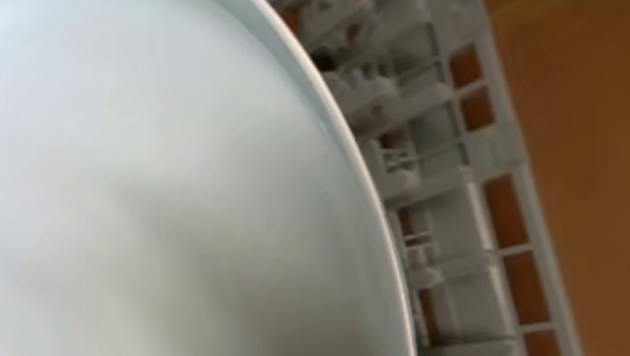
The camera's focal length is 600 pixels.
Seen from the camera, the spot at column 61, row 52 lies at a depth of 4.7 inches.
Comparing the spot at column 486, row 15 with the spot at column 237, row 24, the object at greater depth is the spot at column 486, row 15.
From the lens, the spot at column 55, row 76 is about 4.7 inches away.
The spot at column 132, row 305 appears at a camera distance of 4.5 inches.
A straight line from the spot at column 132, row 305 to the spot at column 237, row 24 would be 2.1 inches long.
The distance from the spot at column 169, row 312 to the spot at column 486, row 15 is 13.5 inches.
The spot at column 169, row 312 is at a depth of 4.4 inches.
